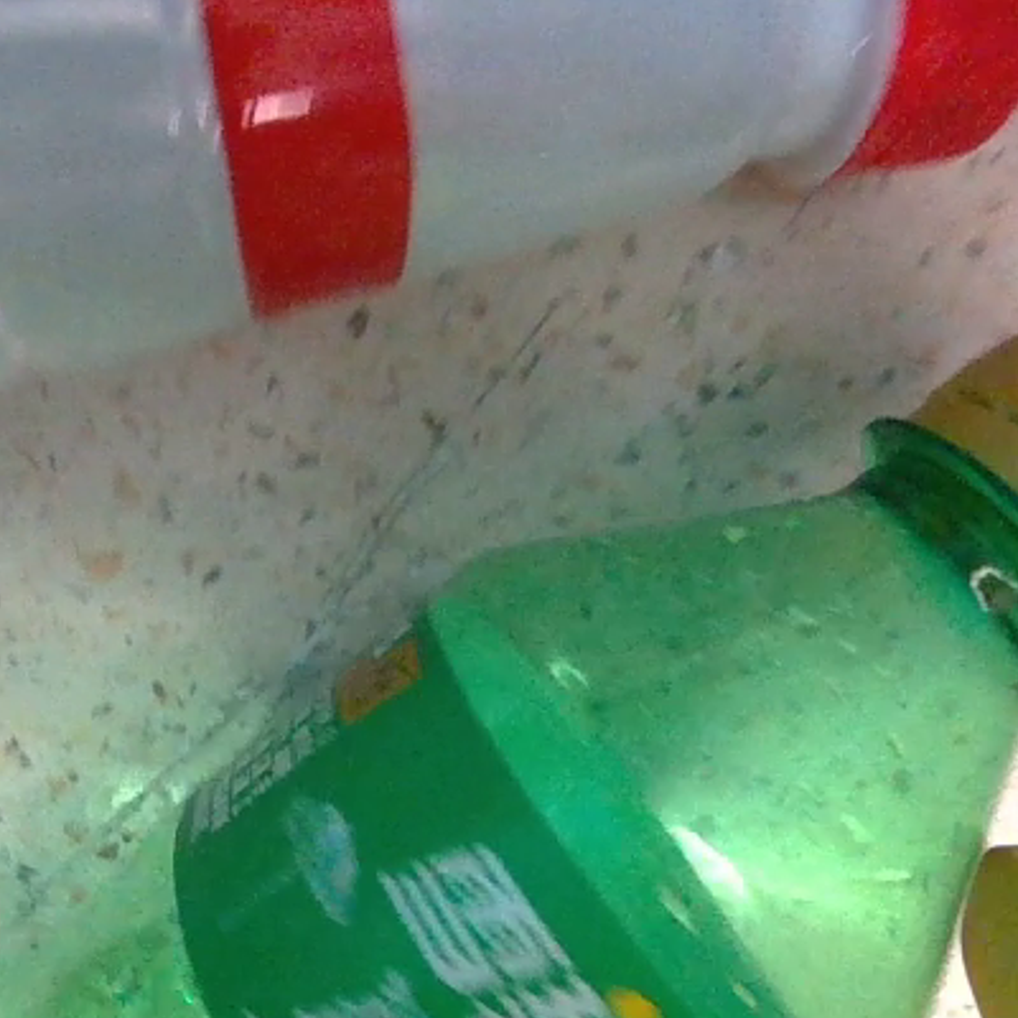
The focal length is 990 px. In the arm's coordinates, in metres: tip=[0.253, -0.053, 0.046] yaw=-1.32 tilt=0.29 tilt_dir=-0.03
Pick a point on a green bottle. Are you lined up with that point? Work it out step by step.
Green bottle: pixel (662, 792)
Where the gripper would land: (471, 899)
Error right in the picture ~ 0.013 m
Error up in the picture ~ 0.018 m
Picture right, in the arm's axes = (cos(yaw), sin(yaw)) = (cos(-1.32), sin(-1.32)) = (0.248, -0.969)
Picture up, in the arm's axes = (-sin(yaw), cos(yaw)) = (0.969, 0.248)
Move = error right * picture right + error up * picture up = 0.013 * (0.248, -0.969) + 0.018 * (0.969, 0.248) = (0.021, -0.008) m
New position = tip + move = (0.253, -0.053) + (0.021, -0.008) = (0.274, -0.061) m
Length of the move = sqrt(0.021**2 + (-0.008)**2) = 0.022 m
Lined up (within 0.02 m)? 0.022 >= 0.02, so no
